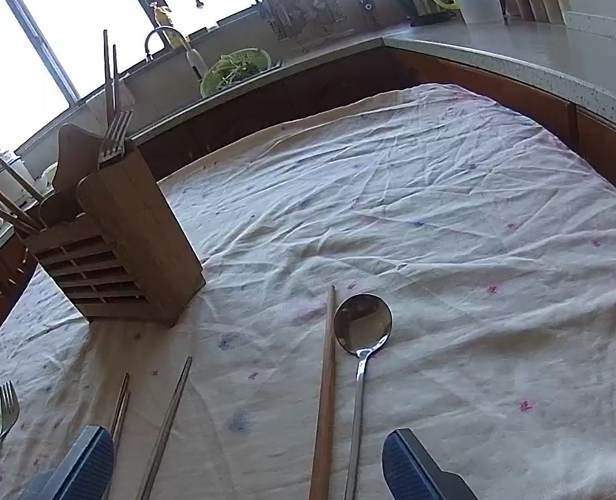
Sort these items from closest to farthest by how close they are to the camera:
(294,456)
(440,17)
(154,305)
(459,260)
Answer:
1. (294,456)
2. (459,260)
3. (154,305)
4. (440,17)

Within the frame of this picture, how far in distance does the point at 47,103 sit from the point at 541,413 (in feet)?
8.124

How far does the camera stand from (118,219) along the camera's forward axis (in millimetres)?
271

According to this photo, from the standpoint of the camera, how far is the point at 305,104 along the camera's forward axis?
4.132ft

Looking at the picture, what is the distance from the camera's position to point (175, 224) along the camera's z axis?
322mm

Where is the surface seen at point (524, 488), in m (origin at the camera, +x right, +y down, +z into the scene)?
(0.092, 0.088, 0.122)

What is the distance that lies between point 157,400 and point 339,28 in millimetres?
1609

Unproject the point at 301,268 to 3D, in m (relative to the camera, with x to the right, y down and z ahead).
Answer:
(-0.005, 0.014, 0.307)

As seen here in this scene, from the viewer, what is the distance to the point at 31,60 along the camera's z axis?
1670 mm

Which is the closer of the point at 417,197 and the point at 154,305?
the point at 154,305

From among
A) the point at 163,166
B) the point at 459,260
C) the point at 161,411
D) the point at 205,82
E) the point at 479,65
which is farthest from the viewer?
the point at 205,82

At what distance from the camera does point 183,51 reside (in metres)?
1.591

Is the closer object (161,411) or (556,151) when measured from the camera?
(161,411)

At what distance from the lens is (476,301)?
0.710ft

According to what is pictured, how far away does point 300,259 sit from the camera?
0.319m

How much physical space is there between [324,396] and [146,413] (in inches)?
4.87

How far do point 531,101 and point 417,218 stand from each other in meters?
0.326

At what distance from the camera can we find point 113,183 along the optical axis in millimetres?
268

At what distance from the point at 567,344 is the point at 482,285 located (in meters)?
0.067

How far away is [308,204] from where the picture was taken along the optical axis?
39.7cm

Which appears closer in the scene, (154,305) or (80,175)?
(154,305)

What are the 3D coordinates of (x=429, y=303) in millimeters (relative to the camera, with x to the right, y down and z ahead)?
(73, 30, 229)

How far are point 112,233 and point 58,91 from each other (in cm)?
216.3
